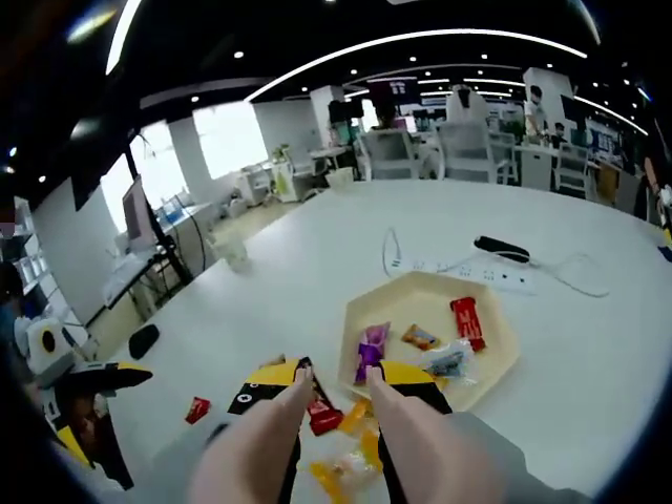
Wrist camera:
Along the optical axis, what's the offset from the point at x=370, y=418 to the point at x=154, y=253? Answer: 32.0 centimeters, approximately.
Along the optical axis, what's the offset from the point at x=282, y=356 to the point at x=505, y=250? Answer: 6.3 centimeters, approximately.
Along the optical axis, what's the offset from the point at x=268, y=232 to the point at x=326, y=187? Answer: 317.9 centimeters, approximately.
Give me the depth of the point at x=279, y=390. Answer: The point at x=279, y=390 sits about 7.2 centimeters away.
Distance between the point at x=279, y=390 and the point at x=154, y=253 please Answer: Just about 67.5 centimeters.
